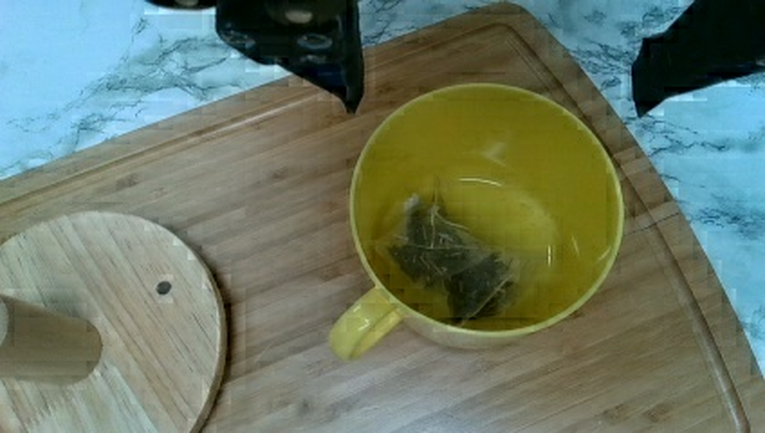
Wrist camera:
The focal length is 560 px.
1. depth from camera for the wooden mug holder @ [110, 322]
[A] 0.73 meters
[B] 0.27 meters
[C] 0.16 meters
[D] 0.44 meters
[B]
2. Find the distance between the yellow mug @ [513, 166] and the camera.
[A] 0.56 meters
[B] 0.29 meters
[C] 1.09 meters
[B]
